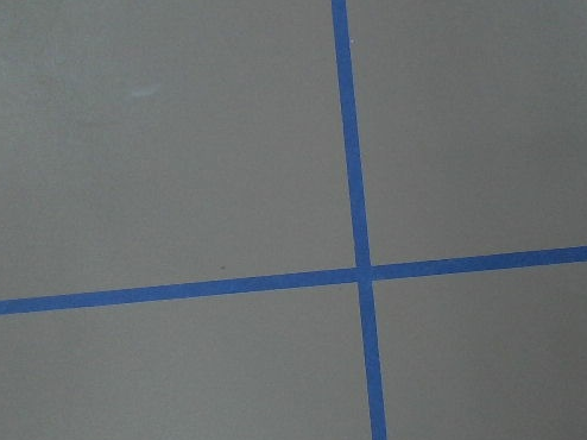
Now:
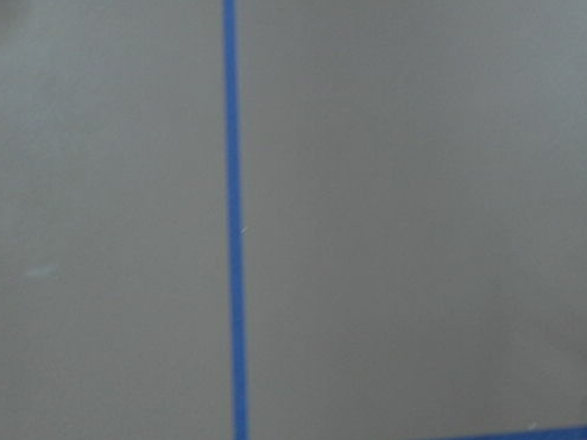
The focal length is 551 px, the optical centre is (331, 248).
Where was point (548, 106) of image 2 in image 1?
out of view
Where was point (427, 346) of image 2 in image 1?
[555, 155]
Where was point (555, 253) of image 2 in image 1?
out of view
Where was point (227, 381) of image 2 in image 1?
[347, 194]
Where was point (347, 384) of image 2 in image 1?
[470, 196]
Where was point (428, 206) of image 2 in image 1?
[560, 3]
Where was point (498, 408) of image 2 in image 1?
out of view
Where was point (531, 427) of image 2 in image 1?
out of view
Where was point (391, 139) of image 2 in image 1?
out of view
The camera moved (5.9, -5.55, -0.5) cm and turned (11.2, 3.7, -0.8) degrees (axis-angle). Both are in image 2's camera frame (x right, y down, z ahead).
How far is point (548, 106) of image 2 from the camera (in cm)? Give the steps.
Same point in image 1: out of view, so can't triangulate
Depth ≈ 42.3 cm
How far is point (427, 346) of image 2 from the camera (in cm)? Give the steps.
Same point in image 1: (555, 155)
Lens distortion: small
With the camera's turn undone = (555, 155) rotated by (-11.2, -3.7, 0.8) degrees = (512, 267)
Parallax in x = 512 − 427 = 85 px
Pixels from centre = 512 − 331 = 181 px
Depth = (focal length × move right − pixels from centre × move ahead) / parallax = (551 × 5.9 − 181 × (-0.5)) / 85 = (3250.9 − (-90.5)) / 85 = 3341.4 / 85 = 39.3 cm
